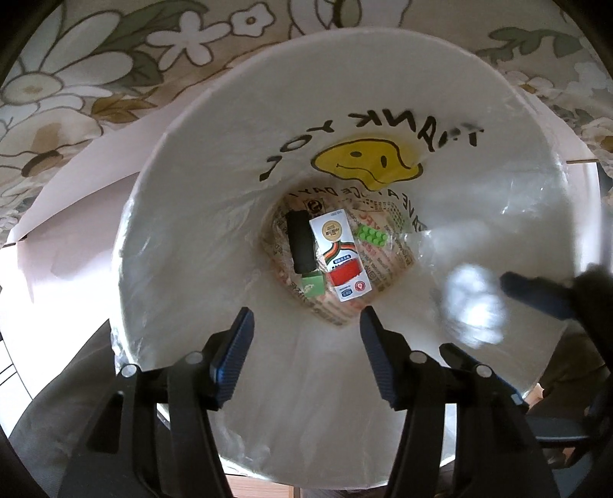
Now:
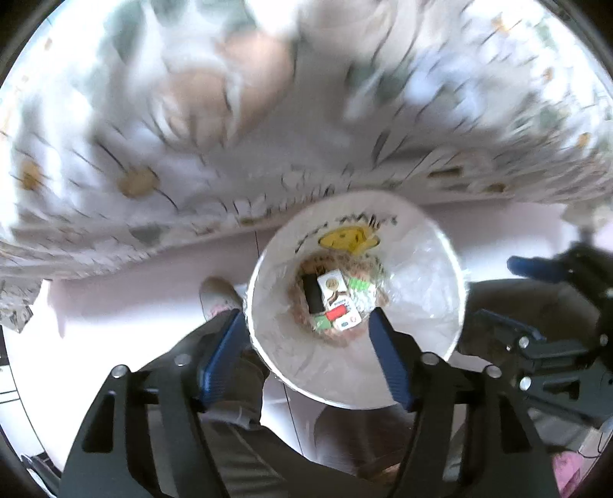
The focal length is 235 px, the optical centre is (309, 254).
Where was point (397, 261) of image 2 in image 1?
[450, 212]
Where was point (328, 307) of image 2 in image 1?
[324, 264]
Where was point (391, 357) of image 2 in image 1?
on the gripper
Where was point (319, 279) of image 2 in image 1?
[312, 221]
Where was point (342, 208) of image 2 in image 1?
[373, 84]
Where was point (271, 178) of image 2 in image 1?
out of view
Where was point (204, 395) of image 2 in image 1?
on the gripper
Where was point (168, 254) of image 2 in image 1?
[113, 191]
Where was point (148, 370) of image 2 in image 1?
on the gripper
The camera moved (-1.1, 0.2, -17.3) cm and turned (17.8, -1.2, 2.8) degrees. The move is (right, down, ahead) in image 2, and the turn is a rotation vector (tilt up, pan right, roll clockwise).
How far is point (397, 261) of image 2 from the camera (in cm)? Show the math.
In image 1: (450, 212)
Lens distortion: too large to triangulate
Estimated depth ≈ 35.6 cm
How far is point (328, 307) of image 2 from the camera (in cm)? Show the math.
In image 1: (324, 264)
Lens distortion: small
With the camera's turn undone = (324, 264) rotated by (-17.8, 1.2, -2.8) degrees = (332, 340)
Shift in y = 340 − 307 = 33 px
Pixels from centre = 340 − 254 = 86 px
Depth = (focal length × move down − pixels from centre × move ahead) / shift = (235 × 0.2 − 86 × (-17.3)) / 33 = (47 − (-1487.8)) / 33 = 1534.8 / 33 = 46.5 cm
